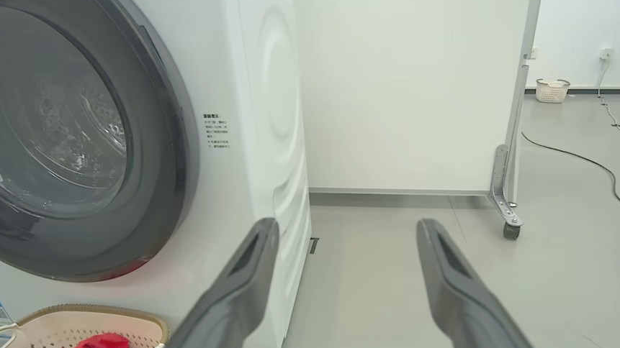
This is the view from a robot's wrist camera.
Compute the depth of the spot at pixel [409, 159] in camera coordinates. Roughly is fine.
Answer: Roughly 1083 mm.
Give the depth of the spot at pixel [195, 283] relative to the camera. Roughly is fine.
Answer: Roughly 571 mm.
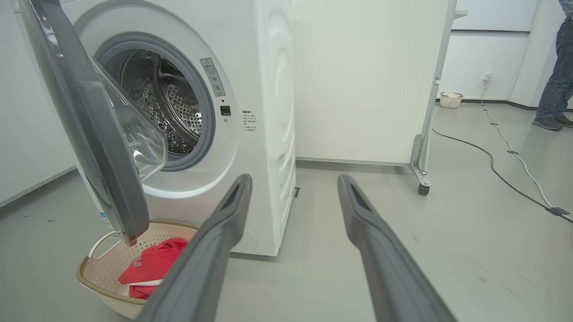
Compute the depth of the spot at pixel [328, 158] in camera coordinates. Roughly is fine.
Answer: Roughly 1148 mm.
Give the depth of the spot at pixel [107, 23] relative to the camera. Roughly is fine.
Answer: Roughly 419 mm.
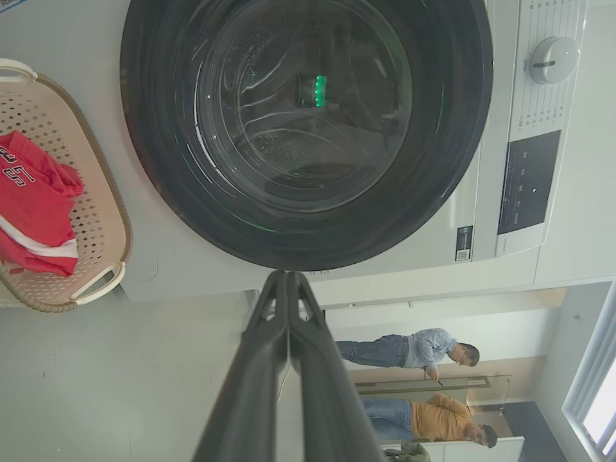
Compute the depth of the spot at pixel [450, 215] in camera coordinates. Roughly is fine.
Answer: Roughly 515 mm.
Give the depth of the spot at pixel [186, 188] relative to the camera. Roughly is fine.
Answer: Roughly 465 mm.
